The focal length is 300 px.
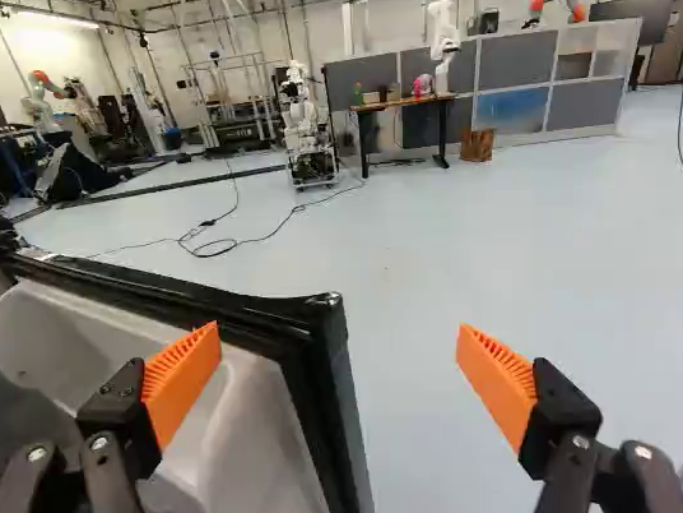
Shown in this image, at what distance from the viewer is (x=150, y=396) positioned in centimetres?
11.8

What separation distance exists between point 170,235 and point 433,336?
2441 mm

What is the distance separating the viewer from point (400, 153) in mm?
3756

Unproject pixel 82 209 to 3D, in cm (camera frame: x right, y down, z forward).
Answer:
(-335.0, -59.9, 390.2)

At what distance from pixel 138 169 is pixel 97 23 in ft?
12.042

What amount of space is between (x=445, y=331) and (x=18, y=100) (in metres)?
8.923

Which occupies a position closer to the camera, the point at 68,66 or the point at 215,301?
the point at 215,301

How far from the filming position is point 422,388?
103.3 cm

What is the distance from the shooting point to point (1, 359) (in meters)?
0.327

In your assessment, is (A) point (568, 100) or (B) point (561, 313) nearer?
(B) point (561, 313)

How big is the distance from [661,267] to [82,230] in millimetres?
4620

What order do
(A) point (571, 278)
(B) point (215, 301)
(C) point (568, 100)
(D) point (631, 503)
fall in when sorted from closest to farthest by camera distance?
(D) point (631, 503), (B) point (215, 301), (A) point (571, 278), (C) point (568, 100)

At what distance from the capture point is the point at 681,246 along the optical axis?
159.0 centimetres

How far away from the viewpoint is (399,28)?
23.074 ft

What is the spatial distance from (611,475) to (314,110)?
3.138 m

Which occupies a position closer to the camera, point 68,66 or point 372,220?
point 372,220

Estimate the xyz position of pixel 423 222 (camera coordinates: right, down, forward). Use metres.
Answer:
(0.603, -0.244, 2.234)

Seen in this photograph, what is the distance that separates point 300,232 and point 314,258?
46.6 cm

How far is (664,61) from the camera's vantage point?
6.963m

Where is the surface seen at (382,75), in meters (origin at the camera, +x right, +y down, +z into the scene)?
(0.452, -1.959, 3.334)

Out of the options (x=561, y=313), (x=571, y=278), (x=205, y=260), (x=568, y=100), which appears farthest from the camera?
(x=568, y=100)

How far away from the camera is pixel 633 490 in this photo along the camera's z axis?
0.089 metres

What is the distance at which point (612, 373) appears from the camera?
100.3 cm
